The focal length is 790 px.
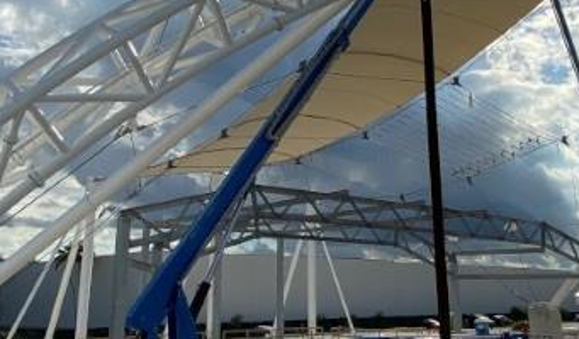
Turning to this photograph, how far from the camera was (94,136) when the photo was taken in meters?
14.7

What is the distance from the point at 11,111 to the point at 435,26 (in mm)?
16987

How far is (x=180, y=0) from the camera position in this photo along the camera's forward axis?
15.4 meters

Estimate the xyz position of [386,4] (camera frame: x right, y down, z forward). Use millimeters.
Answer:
(2974, -5073, 24083)

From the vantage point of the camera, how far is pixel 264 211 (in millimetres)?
31297

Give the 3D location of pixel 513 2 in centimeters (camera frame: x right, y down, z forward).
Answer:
(754, -562, 2629)

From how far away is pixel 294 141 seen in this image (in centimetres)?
3451

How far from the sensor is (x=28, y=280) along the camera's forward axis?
7352 centimetres

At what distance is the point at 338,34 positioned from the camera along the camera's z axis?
15.2 meters

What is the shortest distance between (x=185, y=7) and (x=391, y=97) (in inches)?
644

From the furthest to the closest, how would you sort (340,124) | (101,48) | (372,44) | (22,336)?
(22,336) → (340,124) → (372,44) → (101,48)

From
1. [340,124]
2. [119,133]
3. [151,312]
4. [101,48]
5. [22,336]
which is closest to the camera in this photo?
[151,312]

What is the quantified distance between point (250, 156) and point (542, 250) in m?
30.0

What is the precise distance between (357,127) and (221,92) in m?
17.8

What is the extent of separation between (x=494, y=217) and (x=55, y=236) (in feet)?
86.0

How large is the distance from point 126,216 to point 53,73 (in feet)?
46.5

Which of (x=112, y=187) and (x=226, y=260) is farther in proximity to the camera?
(x=226, y=260)

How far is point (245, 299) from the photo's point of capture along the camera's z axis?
77.0 meters

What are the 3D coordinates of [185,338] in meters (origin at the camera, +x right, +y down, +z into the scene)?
(-1.56, 2.55, 12.00)

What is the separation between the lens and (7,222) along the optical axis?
49.6ft

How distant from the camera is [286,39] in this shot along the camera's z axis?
17503 millimetres

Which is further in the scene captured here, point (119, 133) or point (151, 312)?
point (119, 133)

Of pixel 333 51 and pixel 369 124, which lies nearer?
pixel 333 51
